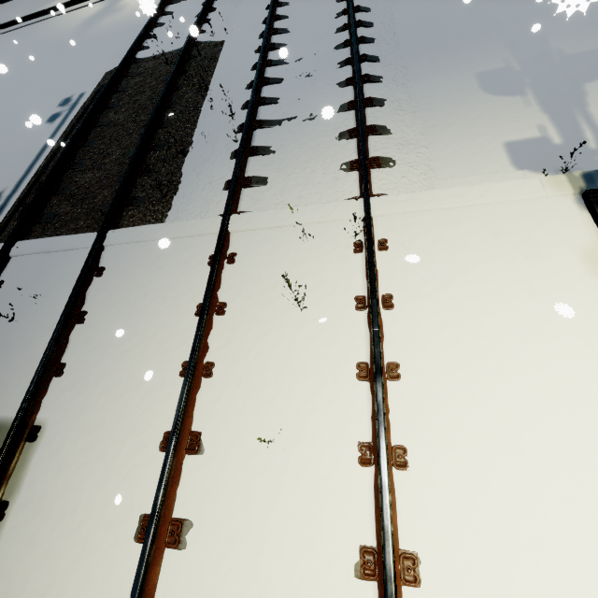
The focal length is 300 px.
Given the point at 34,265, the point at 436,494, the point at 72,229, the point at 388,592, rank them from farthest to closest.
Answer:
1. the point at 72,229
2. the point at 34,265
3. the point at 436,494
4. the point at 388,592

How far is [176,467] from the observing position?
3051 mm

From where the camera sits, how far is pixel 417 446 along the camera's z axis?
8.90ft

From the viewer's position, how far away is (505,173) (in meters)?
4.15

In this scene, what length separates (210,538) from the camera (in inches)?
108

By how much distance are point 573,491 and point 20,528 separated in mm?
5244

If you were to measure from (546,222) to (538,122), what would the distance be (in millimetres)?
2243

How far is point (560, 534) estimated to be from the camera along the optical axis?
2.24m

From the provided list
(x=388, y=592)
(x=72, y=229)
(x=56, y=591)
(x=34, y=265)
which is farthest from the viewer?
(x=72, y=229)

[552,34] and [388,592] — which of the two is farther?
[552,34]

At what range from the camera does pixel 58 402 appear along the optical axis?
12.4 ft

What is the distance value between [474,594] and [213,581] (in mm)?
2076

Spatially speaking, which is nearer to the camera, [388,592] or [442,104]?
[388,592]

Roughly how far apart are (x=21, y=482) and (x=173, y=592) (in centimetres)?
225

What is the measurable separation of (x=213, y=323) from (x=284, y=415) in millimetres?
1487

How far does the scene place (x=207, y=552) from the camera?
2691mm

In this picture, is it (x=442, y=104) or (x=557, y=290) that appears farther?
(x=442, y=104)

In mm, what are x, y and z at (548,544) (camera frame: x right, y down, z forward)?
(1873, 1838, 2240)

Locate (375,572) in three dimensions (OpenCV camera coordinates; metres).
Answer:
(0.60, 2.15, 2.35)

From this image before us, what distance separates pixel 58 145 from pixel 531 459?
11038 millimetres

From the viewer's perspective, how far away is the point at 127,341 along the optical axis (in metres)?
3.99

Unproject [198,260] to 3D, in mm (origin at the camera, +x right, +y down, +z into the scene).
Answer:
(-1482, -572, 4410)

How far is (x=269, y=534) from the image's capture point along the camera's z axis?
2.64 metres
